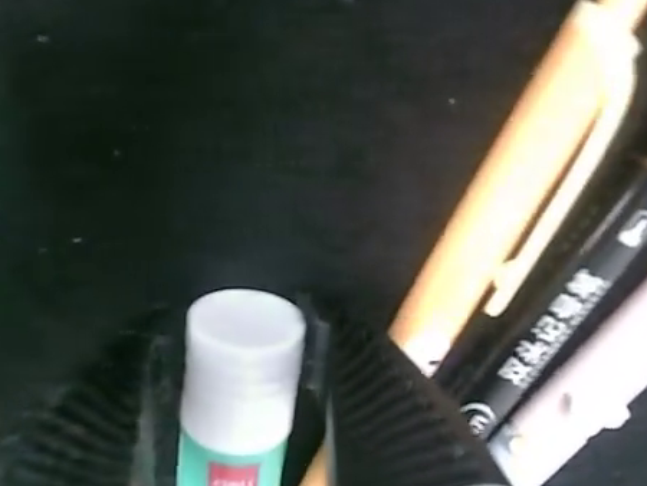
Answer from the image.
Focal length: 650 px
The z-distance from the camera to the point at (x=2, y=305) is 11.5 cm.
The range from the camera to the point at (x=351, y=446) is 9.3 cm.
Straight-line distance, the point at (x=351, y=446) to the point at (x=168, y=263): 4.4 cm.
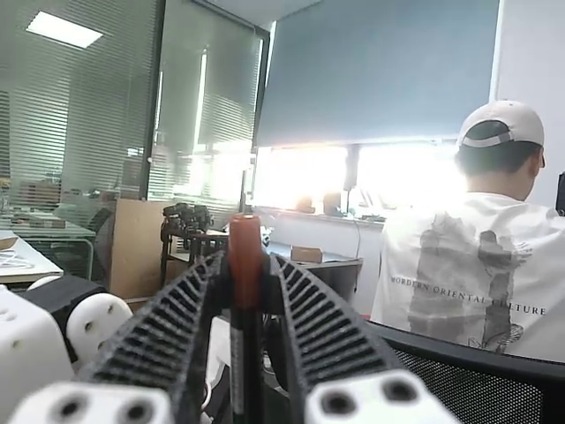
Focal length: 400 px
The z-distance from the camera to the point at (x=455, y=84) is 251.2 cm.
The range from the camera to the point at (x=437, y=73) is 260.2 cm.
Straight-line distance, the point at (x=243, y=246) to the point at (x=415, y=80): 285.6 cm.
